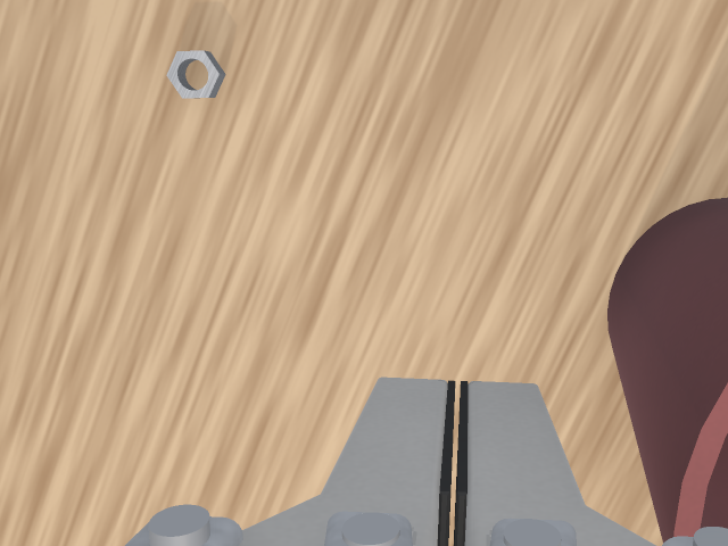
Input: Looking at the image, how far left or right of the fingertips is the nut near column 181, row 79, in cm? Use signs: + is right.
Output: -6.0
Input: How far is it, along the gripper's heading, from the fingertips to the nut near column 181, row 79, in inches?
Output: 2.8
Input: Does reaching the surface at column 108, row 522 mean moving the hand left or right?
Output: left
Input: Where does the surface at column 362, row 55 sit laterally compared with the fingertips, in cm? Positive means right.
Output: -2.1
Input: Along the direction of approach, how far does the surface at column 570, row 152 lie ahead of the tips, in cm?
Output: 7.8
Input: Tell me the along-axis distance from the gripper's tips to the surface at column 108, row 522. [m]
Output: 0.074
